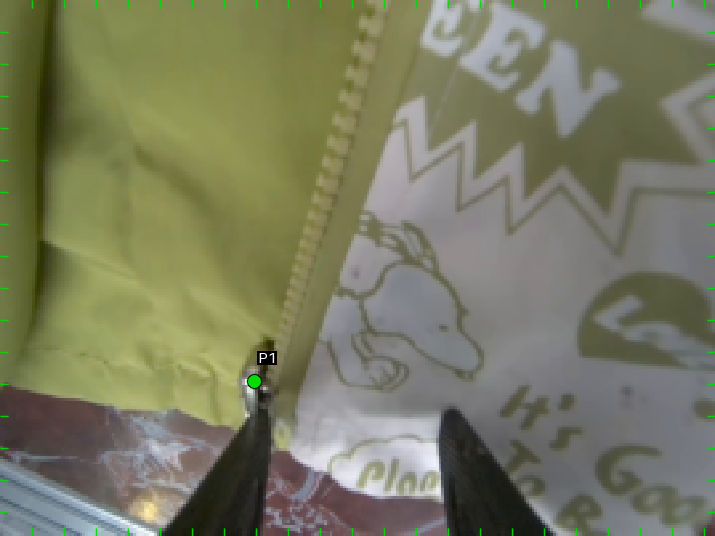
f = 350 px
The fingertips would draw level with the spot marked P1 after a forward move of 0.3 inches.
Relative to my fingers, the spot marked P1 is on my left.
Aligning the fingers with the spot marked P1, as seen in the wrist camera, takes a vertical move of 0.3 inches up.
